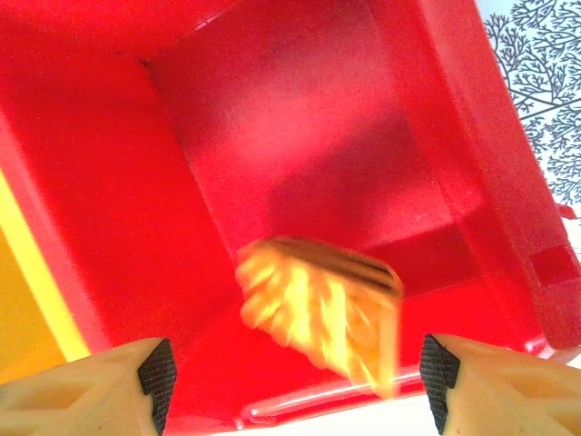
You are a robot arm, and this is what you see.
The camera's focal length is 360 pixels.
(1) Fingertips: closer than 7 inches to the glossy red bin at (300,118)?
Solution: yes
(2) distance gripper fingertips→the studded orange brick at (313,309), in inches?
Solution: 0.8 inches
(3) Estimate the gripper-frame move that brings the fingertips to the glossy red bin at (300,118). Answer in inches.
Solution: 0.1 inches right, then 1.8 inches up, then 3.3 inches forward
